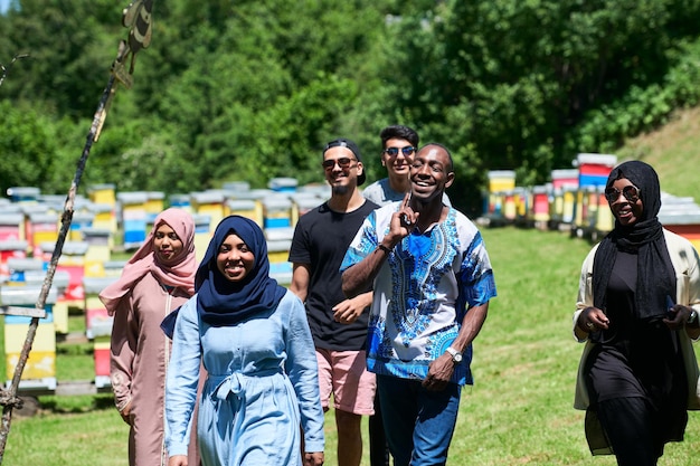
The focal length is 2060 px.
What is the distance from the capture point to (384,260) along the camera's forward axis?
9763 millimetres

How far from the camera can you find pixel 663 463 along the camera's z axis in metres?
13.5

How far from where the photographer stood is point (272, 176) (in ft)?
250

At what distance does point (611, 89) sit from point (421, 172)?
4706 centimetres

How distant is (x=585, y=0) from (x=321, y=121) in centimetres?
2617

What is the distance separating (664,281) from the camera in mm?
9914

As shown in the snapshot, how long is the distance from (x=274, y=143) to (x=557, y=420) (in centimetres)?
6193

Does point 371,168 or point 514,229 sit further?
point 371,168

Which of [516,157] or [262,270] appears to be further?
[516,157]

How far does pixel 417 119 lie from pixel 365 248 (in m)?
47.7

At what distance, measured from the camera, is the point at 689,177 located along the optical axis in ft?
136

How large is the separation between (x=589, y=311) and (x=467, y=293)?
1.99 ft

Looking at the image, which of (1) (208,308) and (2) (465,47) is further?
(2) (465,47)

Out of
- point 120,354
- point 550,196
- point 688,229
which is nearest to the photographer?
point 120,354

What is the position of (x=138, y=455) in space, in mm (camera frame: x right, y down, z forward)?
(-1194, 1253, 11594)

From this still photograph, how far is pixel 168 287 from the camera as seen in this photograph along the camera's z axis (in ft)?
38.5

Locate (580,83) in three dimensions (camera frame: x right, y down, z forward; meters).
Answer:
(6.44, -4.18, 57.43)

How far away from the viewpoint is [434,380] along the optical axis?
9770 millimetres

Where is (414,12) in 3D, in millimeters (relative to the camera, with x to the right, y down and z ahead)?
(1801, -6171, 57661)

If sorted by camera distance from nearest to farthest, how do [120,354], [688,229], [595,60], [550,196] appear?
[120,354] → [688,229] → [550,196] → [595,60]

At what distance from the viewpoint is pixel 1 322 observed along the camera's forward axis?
3276cm

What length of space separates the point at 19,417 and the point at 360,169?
33.7ft

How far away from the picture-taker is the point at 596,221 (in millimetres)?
31013
